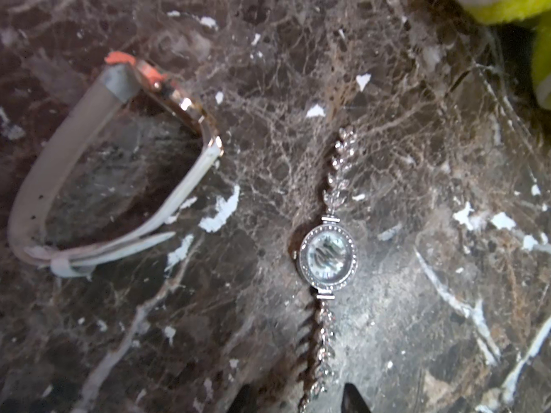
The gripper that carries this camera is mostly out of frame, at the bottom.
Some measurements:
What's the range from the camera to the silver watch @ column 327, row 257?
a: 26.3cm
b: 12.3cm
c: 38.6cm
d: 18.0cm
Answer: b
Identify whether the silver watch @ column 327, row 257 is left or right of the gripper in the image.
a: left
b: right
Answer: b
